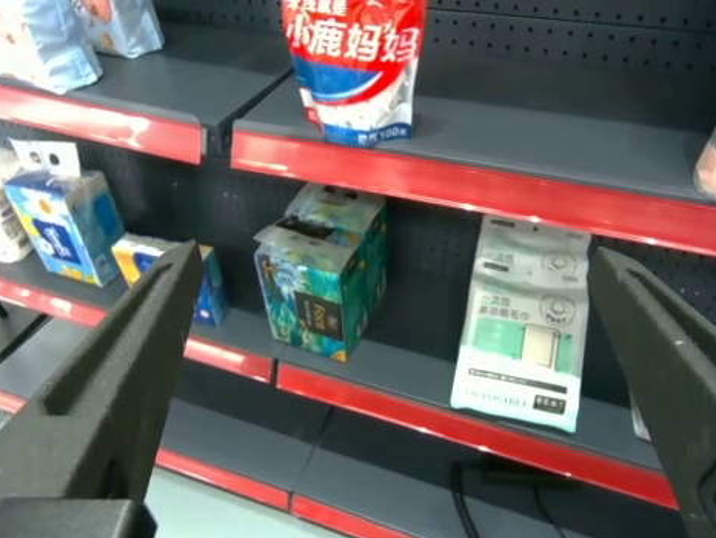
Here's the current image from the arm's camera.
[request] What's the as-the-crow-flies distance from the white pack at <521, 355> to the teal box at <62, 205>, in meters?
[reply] 0.719 meters
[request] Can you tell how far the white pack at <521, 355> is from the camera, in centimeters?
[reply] 70.1 centimeters
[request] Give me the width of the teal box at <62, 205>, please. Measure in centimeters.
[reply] 15.4 centimeters
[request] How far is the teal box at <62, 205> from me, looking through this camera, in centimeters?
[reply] 76.7 centimeters
